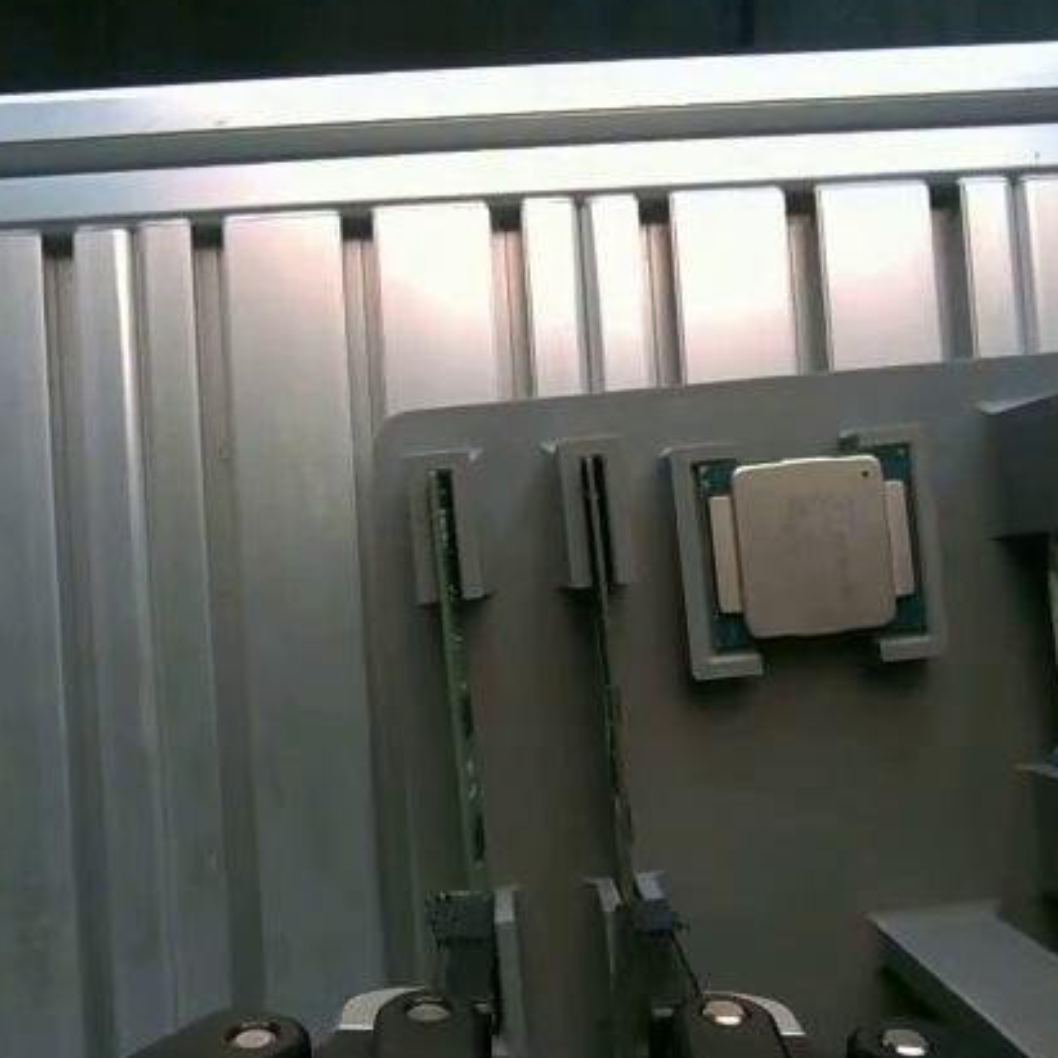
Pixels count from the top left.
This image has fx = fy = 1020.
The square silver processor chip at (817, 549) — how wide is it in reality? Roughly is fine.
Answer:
4 centimetres.
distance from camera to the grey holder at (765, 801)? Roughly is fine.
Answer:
26 centimetres.
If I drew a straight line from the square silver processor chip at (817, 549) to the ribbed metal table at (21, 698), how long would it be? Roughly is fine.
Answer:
21 centimetres.
